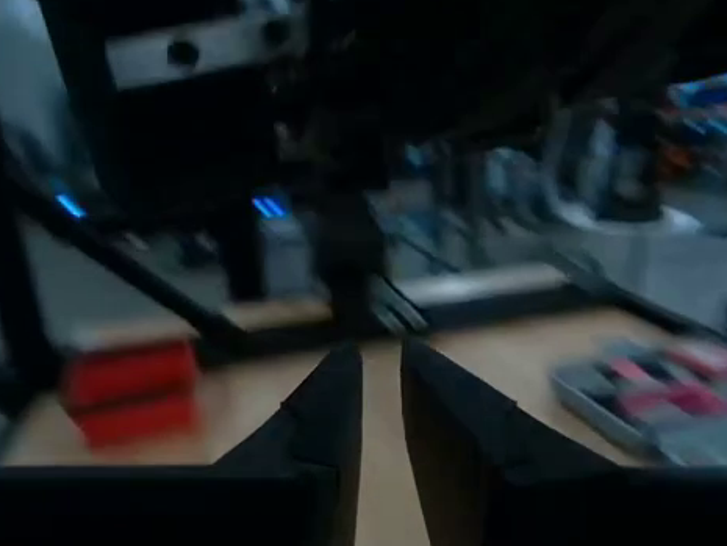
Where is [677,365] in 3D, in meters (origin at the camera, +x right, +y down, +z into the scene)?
(0.313, 0.092, 0.523)

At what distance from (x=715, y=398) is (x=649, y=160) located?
5.117ft

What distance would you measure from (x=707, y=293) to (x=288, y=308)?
9.868 feet

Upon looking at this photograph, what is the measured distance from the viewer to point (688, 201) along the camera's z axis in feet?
16.572

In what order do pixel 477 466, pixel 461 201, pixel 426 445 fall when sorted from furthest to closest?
pixel 461 201, pixel 426 445, pixel 477 466

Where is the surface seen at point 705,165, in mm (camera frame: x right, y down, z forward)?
(3157, -999, 4845)

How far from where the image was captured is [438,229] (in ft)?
11.134

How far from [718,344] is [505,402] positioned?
58.7 cm

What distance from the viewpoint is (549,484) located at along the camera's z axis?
0.166 ft

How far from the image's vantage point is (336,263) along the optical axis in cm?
58.5

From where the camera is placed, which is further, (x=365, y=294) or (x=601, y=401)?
(x=365, y=294)

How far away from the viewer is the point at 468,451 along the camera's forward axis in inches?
2.67

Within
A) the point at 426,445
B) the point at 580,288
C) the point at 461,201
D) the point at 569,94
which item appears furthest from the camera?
the point at 461,201

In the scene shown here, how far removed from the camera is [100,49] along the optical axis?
0.099m

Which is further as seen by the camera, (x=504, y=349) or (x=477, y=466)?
(x=504, y=349)

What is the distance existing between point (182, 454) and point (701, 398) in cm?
45.8

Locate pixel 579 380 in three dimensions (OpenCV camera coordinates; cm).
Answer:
(20.3, 10.2, 49.2)

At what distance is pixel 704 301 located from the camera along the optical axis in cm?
284.0

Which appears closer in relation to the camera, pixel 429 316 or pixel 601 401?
pixel 601 401

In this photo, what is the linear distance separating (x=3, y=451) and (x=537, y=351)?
1.827ft

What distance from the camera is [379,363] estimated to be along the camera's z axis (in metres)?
0.582

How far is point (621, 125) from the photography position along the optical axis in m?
1.760

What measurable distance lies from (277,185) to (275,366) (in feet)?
1.591
